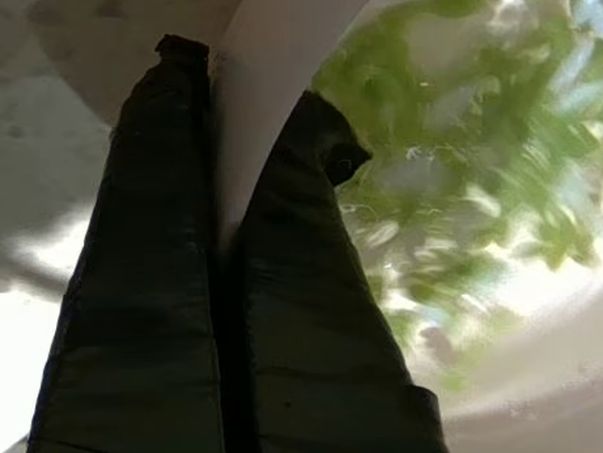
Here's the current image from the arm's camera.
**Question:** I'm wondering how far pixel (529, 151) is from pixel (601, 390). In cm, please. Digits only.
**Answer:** 4.9

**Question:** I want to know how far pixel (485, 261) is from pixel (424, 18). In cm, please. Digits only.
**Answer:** 4.6

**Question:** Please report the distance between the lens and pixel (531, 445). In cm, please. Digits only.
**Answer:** 17.7

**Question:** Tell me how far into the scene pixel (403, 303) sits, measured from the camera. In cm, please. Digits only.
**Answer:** 16.4

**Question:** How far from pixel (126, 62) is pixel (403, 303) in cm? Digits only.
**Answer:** 6.7

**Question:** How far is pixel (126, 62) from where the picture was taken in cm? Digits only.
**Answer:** 14.1

